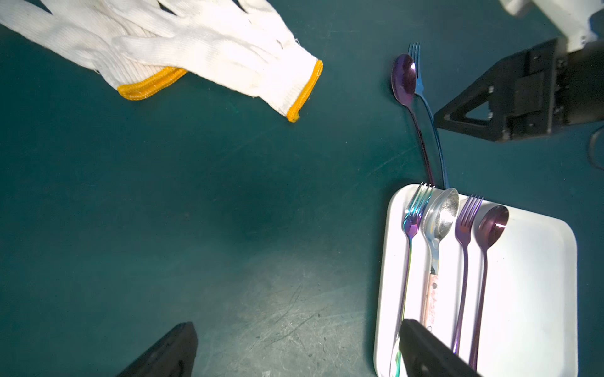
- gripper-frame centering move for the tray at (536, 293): right: 32.6 cm / down: 15.3 cm
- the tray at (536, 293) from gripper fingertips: 38.6 cm
